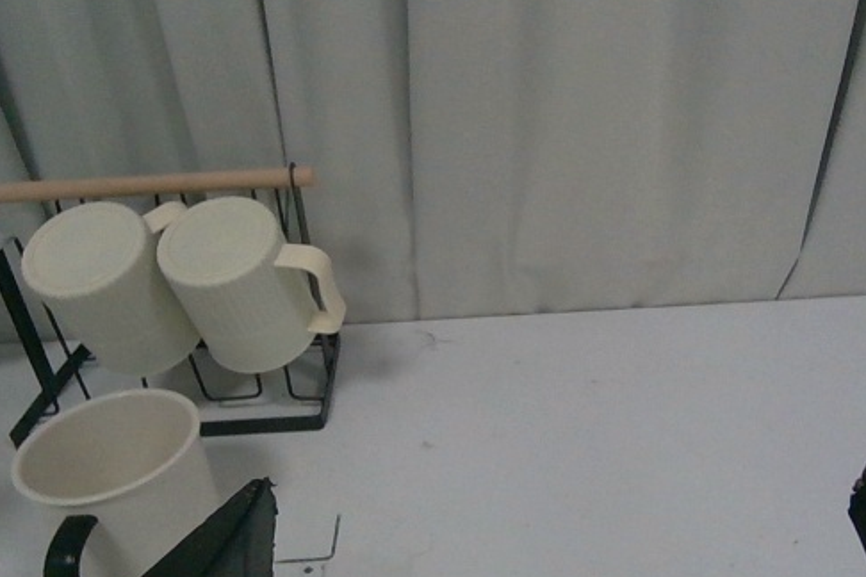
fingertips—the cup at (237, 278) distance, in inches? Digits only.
13.8
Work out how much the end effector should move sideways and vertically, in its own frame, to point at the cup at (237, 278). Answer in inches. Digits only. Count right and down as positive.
-5.9, 4.5
